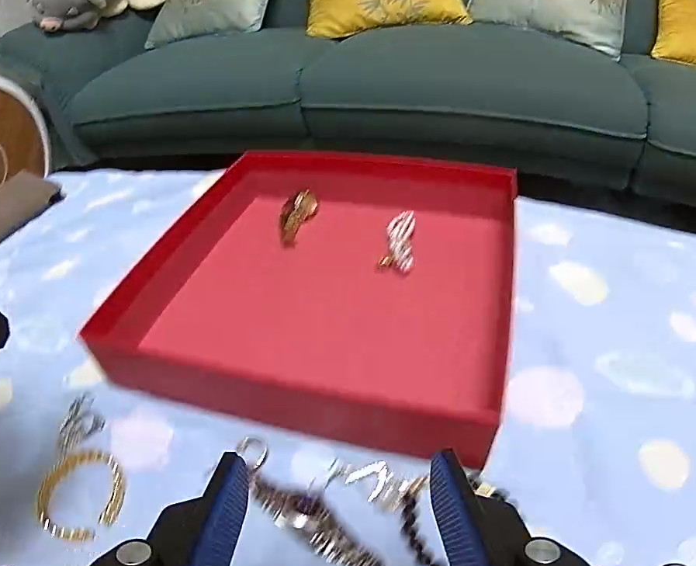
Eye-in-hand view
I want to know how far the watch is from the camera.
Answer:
Roughly 205 millimetres.
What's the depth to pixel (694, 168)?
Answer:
Roughly 735 millimetres.
